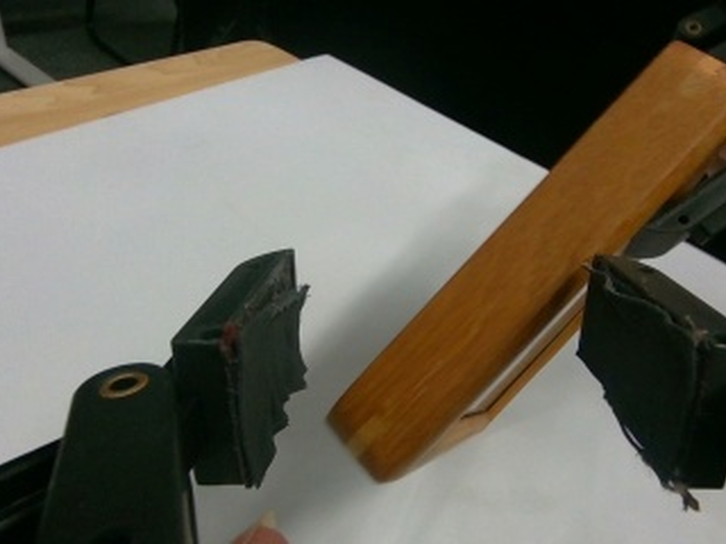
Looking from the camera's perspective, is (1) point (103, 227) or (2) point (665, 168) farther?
(1) point (103, 227)

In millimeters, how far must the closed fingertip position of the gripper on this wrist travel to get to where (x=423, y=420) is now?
33

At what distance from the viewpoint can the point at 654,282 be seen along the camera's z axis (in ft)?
0.266

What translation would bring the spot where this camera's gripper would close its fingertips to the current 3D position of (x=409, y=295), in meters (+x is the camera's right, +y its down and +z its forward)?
(0.013, 0.008, 0.206)

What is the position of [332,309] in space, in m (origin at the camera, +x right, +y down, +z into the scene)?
(-0.018, 0.022, 0.293)

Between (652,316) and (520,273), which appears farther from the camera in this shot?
(520,273)

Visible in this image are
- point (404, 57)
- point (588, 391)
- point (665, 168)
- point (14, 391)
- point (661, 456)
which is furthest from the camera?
point (404, 57)

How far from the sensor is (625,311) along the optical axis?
81mm

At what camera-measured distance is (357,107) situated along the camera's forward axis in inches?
19.29

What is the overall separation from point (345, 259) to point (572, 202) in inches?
8.18

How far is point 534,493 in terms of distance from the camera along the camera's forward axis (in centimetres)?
23.7

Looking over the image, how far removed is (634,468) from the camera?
0.851ft

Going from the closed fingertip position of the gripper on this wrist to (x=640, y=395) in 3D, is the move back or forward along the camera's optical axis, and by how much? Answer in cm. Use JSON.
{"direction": "back", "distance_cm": 3.4}

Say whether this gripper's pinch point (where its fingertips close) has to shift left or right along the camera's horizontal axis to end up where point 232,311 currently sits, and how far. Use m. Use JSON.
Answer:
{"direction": "left", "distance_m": 0.038}

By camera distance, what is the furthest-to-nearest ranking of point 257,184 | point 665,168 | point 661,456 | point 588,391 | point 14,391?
1. point 257,184
2. point 588,391
3. point 14,391
4. point 665,168
5. point 661,456

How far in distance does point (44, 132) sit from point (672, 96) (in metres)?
0.408

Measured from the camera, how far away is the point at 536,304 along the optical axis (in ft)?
0.413

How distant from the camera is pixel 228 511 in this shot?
20.3cm

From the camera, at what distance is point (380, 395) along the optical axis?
0.129 meters

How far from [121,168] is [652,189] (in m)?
0.322

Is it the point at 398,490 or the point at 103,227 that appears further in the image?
the point at 103,227

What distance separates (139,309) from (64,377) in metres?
0.048

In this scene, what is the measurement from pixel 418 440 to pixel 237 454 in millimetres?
61

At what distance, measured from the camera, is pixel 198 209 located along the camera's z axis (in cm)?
32.8

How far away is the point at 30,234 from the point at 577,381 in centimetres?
32.8

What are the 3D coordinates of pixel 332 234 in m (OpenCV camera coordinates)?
(-0.020, -0.026, 0.342)

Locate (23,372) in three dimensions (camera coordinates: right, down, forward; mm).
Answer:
(-149, 44, 226)
